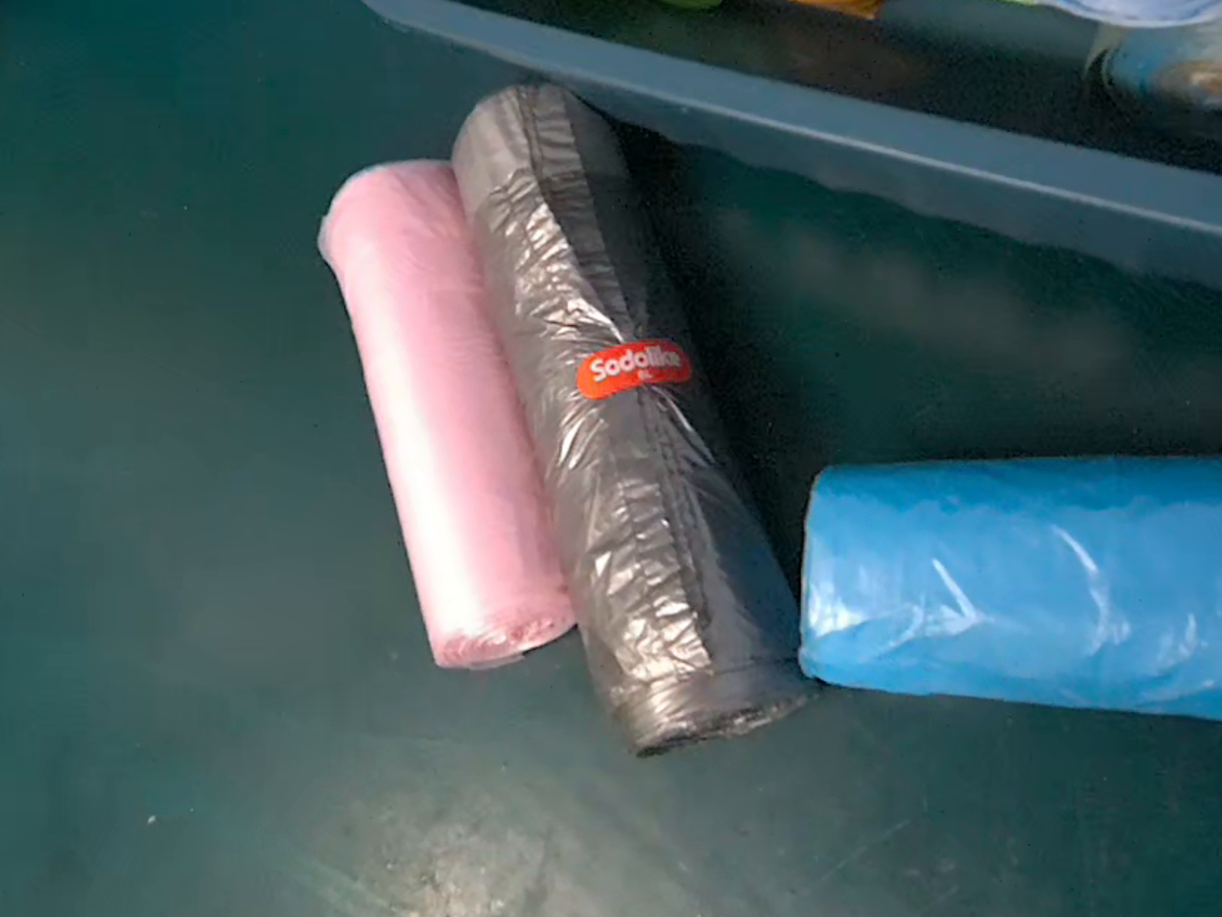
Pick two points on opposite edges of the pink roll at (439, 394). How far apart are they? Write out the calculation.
Physical size ≈ 13.1 cm
Endpoints: (376, 168), (513, 659)
Apparent size = √((513 - 376)² + (659 - 168)²) = 510 px
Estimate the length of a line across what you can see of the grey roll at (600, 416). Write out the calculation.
Physical size ≈ 4.2 cm
Endpoints: (531, 436), (707, 388)
Apparent size = √((707 - 531)² + (436 - 388)²) = 182 px
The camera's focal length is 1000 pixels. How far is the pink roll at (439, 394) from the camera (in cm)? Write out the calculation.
Distance = focal length · physical size / apparent size = 1000 · 13.1 / 510 = 25.7 cm
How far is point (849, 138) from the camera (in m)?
0.175
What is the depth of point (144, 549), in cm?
34.6
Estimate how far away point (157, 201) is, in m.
0.385
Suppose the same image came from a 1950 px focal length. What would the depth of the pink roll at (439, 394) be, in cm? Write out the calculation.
Distance = focal length · physical size / apparent size = 1950 · 13.1 / 510 = 50.1 cm
